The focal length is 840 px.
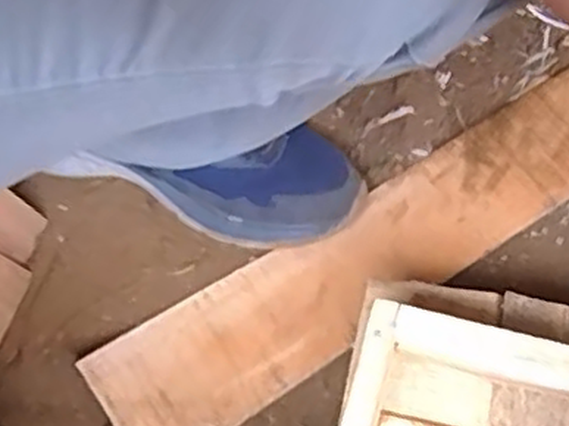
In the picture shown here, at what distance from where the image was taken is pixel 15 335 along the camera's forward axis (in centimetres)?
62.1

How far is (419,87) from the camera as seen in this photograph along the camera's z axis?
2.295ft

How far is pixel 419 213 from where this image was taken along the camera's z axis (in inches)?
25.36

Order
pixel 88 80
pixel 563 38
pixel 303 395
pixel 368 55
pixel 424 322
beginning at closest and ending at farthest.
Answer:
1. pixel 368 55
2. pixel 88 80
3. pixel 424 322
4. pixel 303 395
5. pixel 563 38

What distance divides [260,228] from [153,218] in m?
0.082

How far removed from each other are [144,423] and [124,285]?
103 millimetres

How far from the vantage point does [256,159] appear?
62.7 centimetres

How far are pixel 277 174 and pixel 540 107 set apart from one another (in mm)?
233

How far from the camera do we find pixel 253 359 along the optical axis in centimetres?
59.4

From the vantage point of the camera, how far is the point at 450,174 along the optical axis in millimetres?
659

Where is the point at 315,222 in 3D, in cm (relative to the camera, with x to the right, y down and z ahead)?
(2.3, 0.7, 62.4)

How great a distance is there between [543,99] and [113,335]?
1.272ft

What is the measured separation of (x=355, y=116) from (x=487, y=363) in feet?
1.039

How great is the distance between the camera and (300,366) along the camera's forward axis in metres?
0.594

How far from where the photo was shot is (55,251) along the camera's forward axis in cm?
63.8

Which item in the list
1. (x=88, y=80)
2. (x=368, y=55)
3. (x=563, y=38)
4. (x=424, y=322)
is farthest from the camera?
(x=563, y=38)

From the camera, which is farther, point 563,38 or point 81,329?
point 563,38

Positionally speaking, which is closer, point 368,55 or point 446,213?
point 368,55

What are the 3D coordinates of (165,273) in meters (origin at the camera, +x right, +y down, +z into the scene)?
(-0.084, 0.044, 0.627)

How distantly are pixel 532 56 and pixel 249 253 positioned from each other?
0.297 metres

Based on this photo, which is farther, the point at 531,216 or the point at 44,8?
the point at 531,216

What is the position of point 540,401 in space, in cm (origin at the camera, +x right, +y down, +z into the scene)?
(15.4, 11.4, 49.0)

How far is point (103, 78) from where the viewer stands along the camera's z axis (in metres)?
0.333
